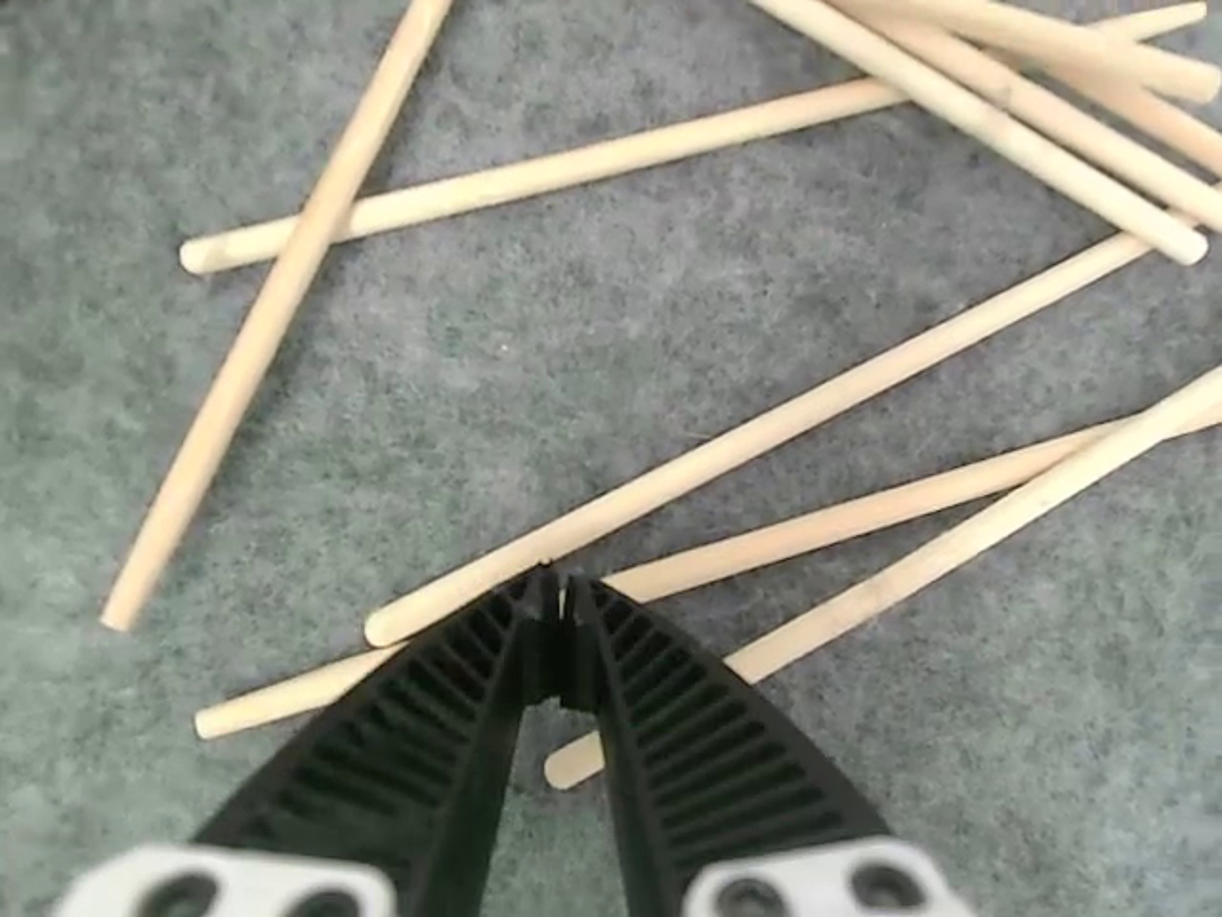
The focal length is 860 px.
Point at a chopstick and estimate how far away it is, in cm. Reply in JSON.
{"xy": [802, 423], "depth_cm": 14.8}
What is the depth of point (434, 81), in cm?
15.2
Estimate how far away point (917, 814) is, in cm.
14.4
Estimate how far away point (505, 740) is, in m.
0.107
